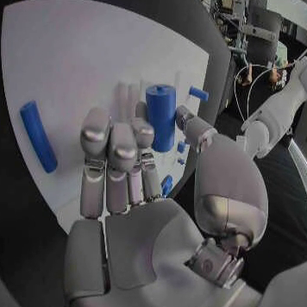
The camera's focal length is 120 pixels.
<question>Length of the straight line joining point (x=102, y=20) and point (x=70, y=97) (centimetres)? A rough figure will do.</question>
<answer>around 7 centimetres</answer>
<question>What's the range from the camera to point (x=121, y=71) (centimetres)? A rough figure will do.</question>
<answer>around 11 centimetres</answer>
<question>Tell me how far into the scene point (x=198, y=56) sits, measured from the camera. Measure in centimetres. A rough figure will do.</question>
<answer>around 22 centimetres</answer>
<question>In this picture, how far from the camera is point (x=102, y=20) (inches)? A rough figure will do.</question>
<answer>around 3 inches</answer>
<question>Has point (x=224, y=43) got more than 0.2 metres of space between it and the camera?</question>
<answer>yes</answer>
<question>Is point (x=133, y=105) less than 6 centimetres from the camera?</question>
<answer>no</answer>
